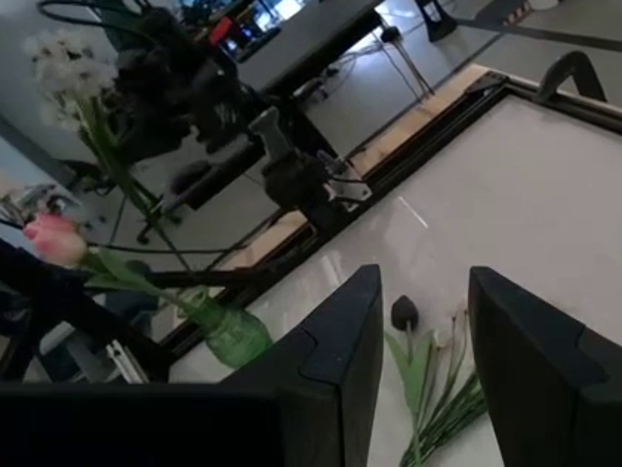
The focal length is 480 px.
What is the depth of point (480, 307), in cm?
9.4
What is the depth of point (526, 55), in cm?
268.6
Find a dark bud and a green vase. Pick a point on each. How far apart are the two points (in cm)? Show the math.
Dark bud: pixel (403, 316), depth ≈ 54.6 cm
Green vase: pixel (239, 341), depth ≈ 62.8 cm
Difference in the image plane ≈ 21.8 cm
Depth difference = 62.8 - 54.6 = 8.2 cm
Straight-line distance = √(difference in the image plane² + depth difference²) = √(21.8² + 8.2²) = 23.3 cm
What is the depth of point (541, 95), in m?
0.706
